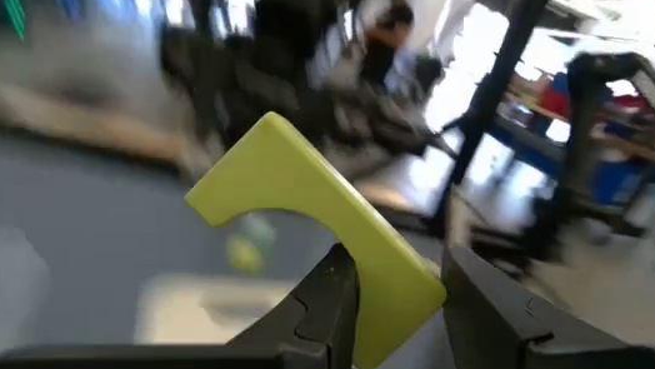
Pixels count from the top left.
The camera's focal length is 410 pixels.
shallower of the yellow-green block near 373,262 and the spot at 505,35	yellow-green block near 373,262
the spot at 338,187 camera distance (inches)	4
farther from camera (the spot at 461,180 vs the spot at 93,215)	spot at 461,180
the spot at 466,268 ↔ the yellow-green block near 373,262 distance (inches)	1
the spot at 24,219 to the spot at 251,202 depth separation (inches)	14
camera-to-spot at 466,268 distance (inches)	3
